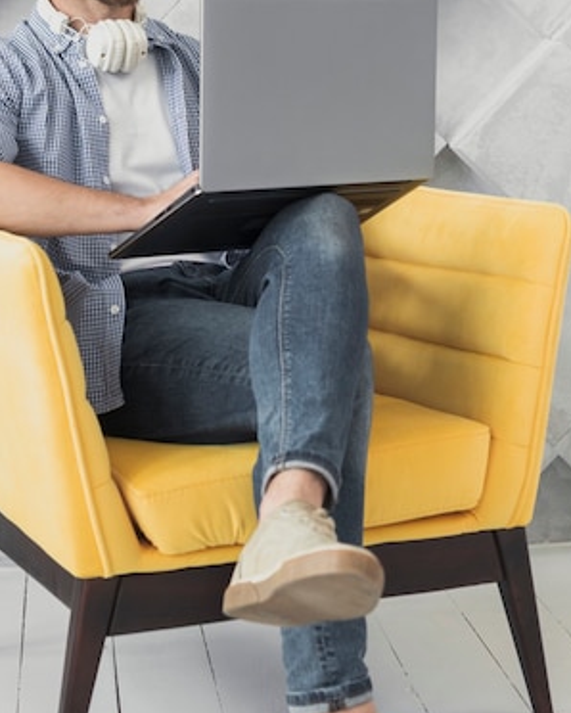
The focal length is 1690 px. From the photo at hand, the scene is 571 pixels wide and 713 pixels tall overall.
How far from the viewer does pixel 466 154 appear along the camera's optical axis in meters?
2.44

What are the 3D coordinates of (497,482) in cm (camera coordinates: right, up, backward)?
(23, -14, -183)

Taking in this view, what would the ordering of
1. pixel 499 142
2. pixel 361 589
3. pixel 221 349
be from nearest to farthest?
pixel 361 589 < pixel 221 349 < pixel 499 142

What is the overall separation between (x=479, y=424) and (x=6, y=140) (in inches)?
23.5

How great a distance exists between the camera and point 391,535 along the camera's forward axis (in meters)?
1.78

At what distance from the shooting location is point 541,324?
1.80 m

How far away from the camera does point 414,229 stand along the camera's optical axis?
6.53ft

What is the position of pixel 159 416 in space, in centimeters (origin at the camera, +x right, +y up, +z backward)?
(-13, -6, -177)

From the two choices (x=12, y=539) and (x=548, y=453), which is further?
(x=548, y=453)

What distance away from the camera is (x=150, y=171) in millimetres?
1938

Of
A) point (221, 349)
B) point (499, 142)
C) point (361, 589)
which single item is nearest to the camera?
point (361, 589)

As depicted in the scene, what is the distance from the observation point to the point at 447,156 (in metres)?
2.47

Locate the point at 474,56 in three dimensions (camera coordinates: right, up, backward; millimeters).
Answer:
(278, 442, -2474)

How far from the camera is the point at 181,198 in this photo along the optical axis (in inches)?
63.1

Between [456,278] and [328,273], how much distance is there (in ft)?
1.11

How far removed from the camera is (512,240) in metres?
1.84

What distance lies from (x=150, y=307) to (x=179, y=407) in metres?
0.14

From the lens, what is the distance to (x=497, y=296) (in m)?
1.85

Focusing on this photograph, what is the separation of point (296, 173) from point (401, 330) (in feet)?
1.43

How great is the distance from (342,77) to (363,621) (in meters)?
0.52

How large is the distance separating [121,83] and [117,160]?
0.10 m

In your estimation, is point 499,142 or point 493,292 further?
point 499,142
